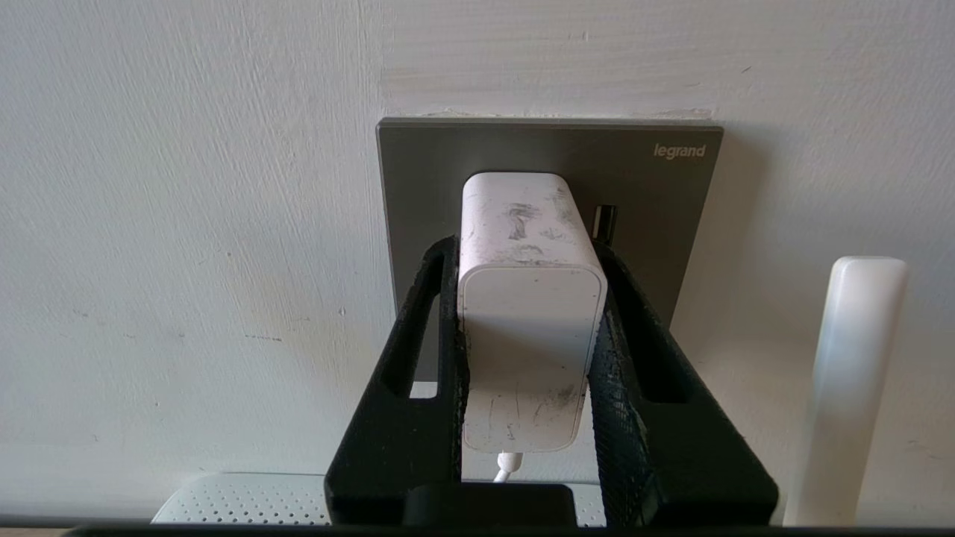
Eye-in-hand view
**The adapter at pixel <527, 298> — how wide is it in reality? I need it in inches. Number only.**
1

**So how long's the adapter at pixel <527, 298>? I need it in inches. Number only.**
3

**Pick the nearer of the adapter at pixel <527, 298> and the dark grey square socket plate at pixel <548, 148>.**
adapter

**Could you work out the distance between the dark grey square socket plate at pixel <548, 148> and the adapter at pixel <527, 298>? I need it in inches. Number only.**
2

